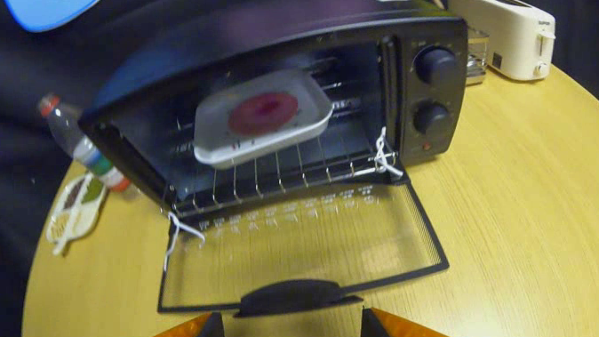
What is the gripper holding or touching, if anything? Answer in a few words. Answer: Nothing
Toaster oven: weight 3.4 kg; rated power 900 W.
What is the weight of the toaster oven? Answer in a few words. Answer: 3.4 kg
what depth is the spot at pixel x=461, y=48 at
In cm, please. Answer: 18.2
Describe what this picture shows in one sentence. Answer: A black toaster oven with its glass door down sits on a light wooden table, with a white tray holding something round and reddish inside it, and a bottle, a dish and a cream-coloured appliance nearby.
How far is the plastic bottle seen at x=81, y=142 from where the picture was taken in cm? Answer: 28.7
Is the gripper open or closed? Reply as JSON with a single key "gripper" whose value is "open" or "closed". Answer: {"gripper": "open"}
